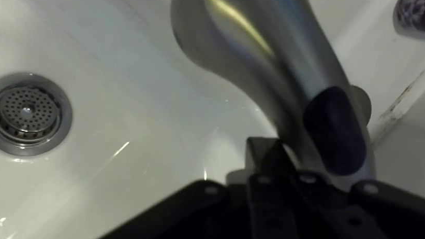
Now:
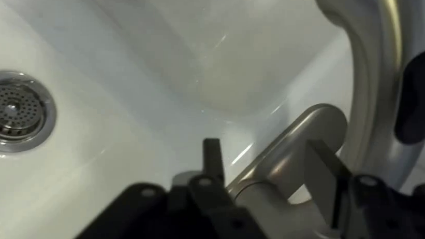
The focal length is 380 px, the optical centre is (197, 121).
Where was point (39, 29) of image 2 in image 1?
[61, 22]
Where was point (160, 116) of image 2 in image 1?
[184, 106]
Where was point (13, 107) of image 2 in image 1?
[28, 109]
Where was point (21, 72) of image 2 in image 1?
[35, 73]
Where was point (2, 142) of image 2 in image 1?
[19, 146]
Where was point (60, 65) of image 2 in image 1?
[73, 65]
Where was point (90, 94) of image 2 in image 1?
[104, 92]
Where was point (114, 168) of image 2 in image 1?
[132, 166]
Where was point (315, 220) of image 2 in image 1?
hidden
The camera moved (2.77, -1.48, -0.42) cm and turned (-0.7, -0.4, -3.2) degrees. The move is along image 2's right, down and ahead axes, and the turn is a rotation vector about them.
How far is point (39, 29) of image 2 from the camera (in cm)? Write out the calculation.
In image 1: (61, 22)
Lens distortion: small
With the camera's turn undone = (61, 22) rotated by (0.7, 0.4, 3.2) degrees = (69, 10)
Disparity in x = 69 − 39 = 30 px
Pixels from centre = 69 − 197 = -128 px
Depth = (focal length × move right − pixels from centre × move ahead) / disparity = (380 × 2.77 − (-128) × (-0.42)) / 30 = (1052.6 − 53.76) / 30 = 998.84 / 30 = 33.3 cm
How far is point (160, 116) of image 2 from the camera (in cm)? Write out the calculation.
In image 1: (184, 106)
Lens distortion: small
With the camera's turn undone = (184, 106) rotated by (0.7, 0.4, 3.2) degrees = (188, 101)
Disparity in x = 188 − 160 = 28 px
Pixels from centre = 188 − 197 = -9 px
Depth = (focal length × move right − pixels from centre × move ahead) / disparity = (380 × 2.77 − (-9) × (-0.42)) / 28 = (1052.6 − 3.78) / 28 = 1048.82 / 28 = 37.5 cm
